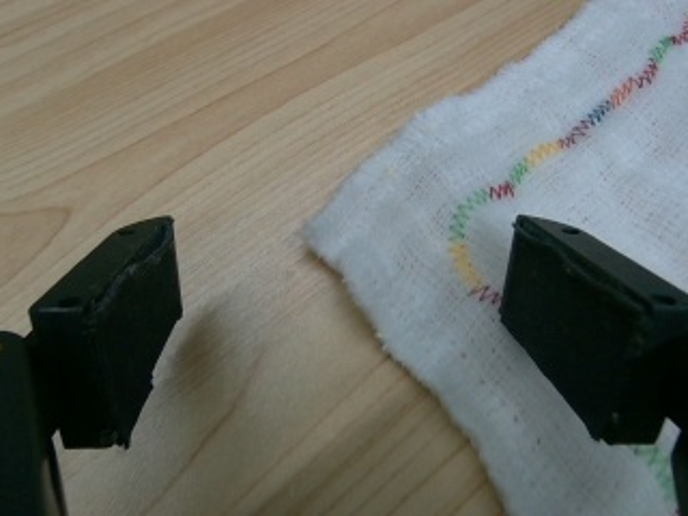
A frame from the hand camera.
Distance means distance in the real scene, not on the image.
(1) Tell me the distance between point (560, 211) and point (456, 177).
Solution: around 2.9 cm
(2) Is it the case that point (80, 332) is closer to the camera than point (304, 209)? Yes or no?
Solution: yes
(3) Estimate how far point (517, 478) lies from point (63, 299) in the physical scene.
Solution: around 9.2 cm
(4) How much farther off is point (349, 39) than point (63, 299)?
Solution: around 8.9 cm
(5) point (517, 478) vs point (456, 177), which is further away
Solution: point (456, 177)
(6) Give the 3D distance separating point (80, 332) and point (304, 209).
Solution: around 7.0 cm
